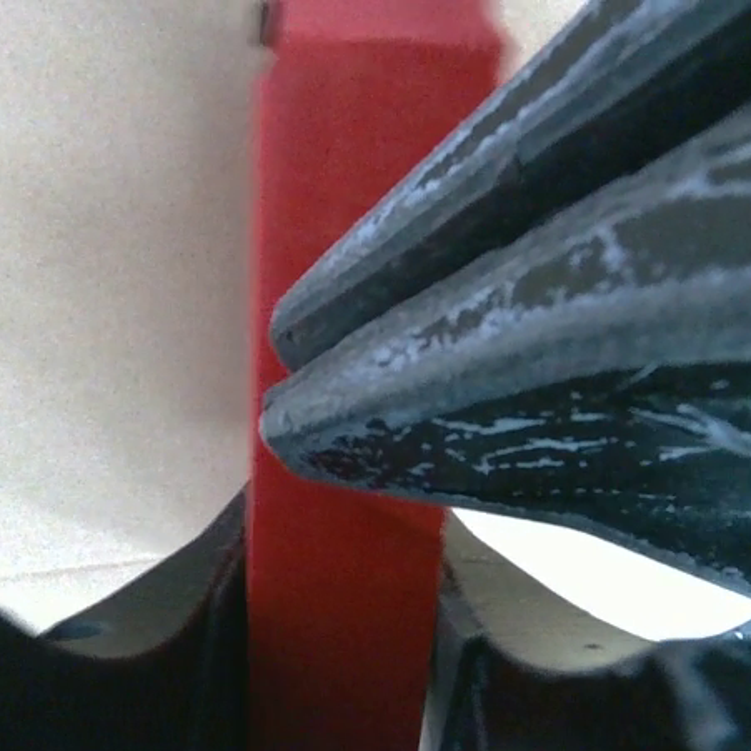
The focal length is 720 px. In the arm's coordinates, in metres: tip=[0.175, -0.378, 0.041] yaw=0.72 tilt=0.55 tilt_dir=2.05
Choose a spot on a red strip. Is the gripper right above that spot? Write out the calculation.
Red strip: pixel (382, 70)
Spot straight below the gripper: (338, 492)
Gap right in the image ≈ -0.004 m
Gap up in the image ≈ 0.074 m
Image right, in the arm's axes = (cos(yaw), sin(yaw)) = (cos(0.72), sin(0.72)) = (0.752, 0.659)
Image up, in the arm's axes = (-sin(yaw), cos(yaw)) = (-0.659, 0.752)
Move = gap right · image right + gap up · image up = -0.004 · (0.752, 0.659) + 0.074 · (-0.659, 0.752) = (-0.052, 0.053) m
New position = tip + move = (0.175, -0.378) + (-0.052, 0.053) = (0.123, -0.325) m
Distance to move = √((-0.052)² + 0.053²) = 0.074 m
Lined up (within 0.02 m)? 0.074 ≥ 0.02, so no
